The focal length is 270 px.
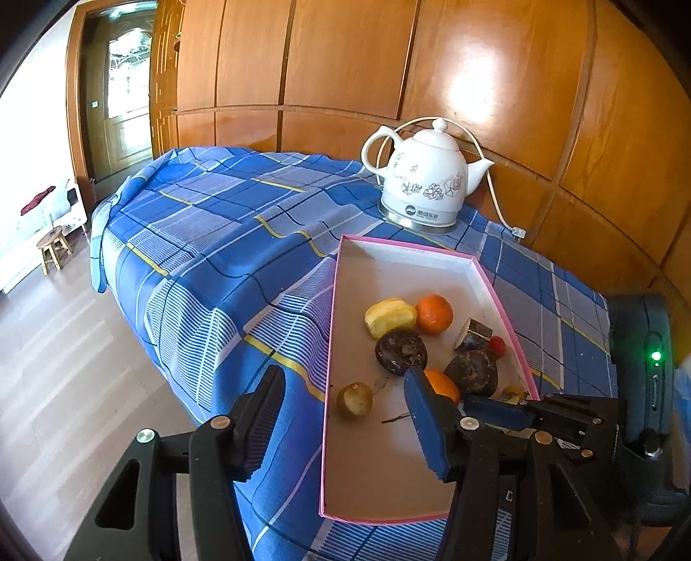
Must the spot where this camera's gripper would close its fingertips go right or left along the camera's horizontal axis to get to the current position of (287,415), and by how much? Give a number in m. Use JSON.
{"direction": "left", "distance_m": 0.040}

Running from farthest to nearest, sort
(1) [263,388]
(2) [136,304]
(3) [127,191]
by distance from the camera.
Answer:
(3) [127,191] → (2) [136,304] → (1) [263,388]

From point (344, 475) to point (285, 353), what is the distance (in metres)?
0.116

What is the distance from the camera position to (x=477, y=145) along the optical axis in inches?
16.10

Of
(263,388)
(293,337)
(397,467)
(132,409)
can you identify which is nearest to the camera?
(263,388)

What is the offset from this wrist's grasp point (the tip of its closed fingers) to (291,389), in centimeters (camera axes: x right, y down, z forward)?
(-3.9, 3.2, 6.1)

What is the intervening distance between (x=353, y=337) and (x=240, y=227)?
230mm

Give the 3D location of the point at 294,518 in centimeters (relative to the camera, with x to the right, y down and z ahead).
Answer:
(-3.3, 14.8, 13.3)

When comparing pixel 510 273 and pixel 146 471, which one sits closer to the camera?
pixel 146 471

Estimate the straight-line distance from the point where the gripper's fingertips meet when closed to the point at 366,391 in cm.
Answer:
6.2

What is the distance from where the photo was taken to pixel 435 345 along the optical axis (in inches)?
9.84

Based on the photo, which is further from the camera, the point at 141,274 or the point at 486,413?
the point at 141,274

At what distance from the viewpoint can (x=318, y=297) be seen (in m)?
0.266

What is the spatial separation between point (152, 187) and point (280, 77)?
1.609 feet

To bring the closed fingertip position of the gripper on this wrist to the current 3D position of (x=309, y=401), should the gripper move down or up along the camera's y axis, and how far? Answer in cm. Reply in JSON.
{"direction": "down", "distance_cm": 4.1}

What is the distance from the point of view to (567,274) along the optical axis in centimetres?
43.1

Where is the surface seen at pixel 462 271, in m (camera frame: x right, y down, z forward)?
(0.166, -0.041, 0.342)

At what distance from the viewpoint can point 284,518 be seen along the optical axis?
13.1 cm

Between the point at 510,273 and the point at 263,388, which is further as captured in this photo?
the point at 510,273

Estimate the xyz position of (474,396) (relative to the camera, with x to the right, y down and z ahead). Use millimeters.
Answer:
(101, 74, 178)

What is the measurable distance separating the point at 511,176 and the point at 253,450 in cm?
63.3

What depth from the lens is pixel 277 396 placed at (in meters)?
0.104

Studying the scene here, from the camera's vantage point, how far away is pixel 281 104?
2.067 ft

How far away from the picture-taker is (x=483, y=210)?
0.532 metres

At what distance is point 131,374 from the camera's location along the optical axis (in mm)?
693

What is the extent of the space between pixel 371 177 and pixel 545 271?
0.454 m

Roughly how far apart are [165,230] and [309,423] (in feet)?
1.252
